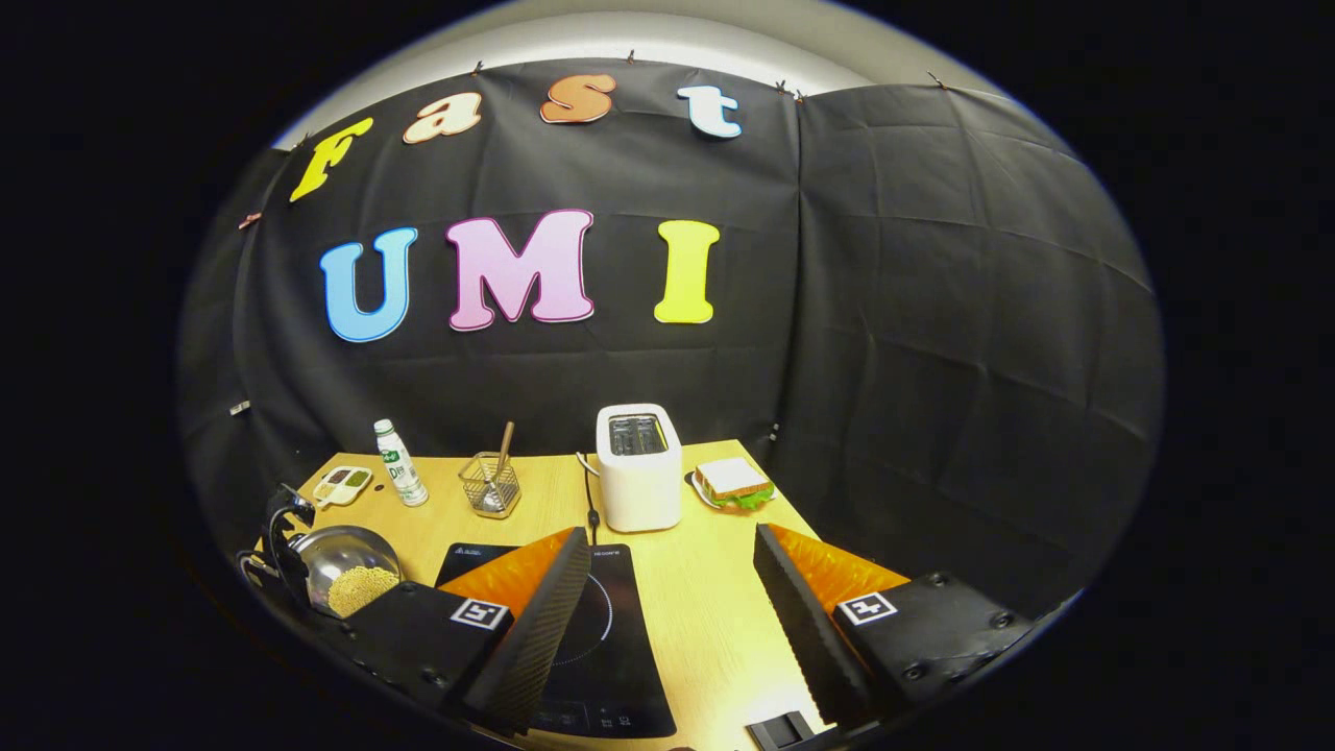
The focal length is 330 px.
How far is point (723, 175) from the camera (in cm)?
79.2
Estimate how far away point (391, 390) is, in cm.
69.3
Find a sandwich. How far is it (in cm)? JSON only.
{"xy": [730, 481], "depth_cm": 55.6}
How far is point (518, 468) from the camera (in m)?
0.674
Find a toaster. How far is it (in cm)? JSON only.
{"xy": [637, 436], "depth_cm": 53.5}
